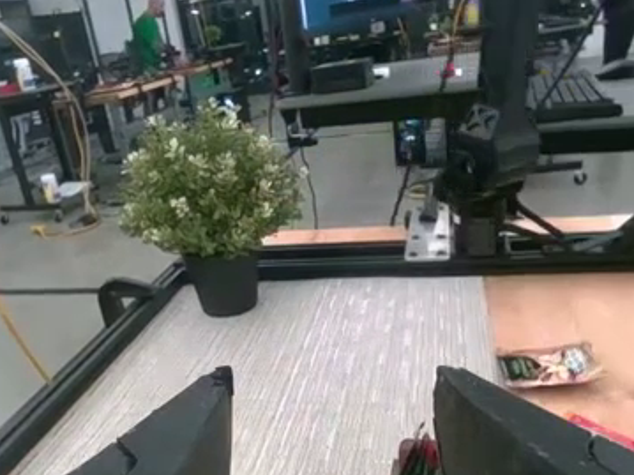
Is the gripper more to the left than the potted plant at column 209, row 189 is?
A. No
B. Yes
A
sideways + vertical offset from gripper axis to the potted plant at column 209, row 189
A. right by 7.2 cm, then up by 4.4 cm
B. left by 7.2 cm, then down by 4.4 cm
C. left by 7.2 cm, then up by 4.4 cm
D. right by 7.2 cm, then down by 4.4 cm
B
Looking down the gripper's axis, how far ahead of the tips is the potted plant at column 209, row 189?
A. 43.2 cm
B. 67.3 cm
A
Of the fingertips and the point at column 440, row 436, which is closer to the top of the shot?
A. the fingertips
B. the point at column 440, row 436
A
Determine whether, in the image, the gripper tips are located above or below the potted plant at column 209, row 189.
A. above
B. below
B
